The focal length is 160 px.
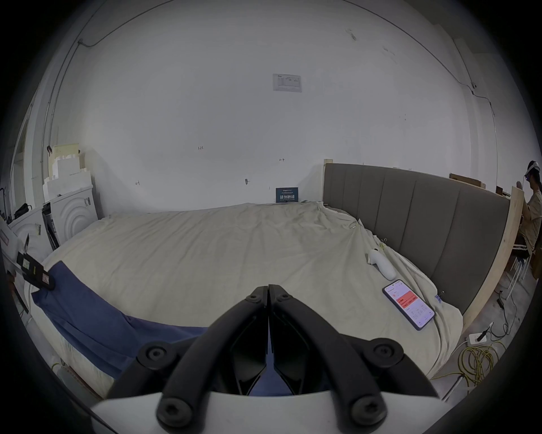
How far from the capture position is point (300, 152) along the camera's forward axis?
1.145 metres

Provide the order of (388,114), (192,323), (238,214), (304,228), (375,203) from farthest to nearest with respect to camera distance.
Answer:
(388,114)
(238,214)
(304,228)
(375,203)
(192,323)

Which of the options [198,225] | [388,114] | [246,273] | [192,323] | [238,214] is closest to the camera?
[192,323]

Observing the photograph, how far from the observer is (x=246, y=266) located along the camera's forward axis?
0.485 metres

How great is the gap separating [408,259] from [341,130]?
1121 millimetres

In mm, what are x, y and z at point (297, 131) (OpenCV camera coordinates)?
(202, -647, 1090)

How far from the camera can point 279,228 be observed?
2.404ft

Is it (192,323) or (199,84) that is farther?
(199,84)

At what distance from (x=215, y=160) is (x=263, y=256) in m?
0.884

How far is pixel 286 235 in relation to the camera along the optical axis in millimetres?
665

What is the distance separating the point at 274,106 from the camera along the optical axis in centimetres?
100.9

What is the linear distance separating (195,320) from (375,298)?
44.0cm

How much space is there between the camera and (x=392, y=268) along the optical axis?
36.7 centimetres

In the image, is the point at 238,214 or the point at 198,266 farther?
the point at 238,214

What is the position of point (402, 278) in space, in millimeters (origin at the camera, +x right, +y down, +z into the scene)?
(386, 180, 345)

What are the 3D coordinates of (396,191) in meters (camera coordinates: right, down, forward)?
(0.438, -0.090, 0.446)

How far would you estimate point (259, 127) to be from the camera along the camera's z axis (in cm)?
105.6

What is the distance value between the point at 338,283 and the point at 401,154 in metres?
1.641

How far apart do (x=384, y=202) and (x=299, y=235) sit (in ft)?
1.211

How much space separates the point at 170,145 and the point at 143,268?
1.000 m

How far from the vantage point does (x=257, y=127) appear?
1.055 metres

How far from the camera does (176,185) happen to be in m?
1.120

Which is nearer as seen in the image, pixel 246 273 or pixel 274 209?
pixel 246 273
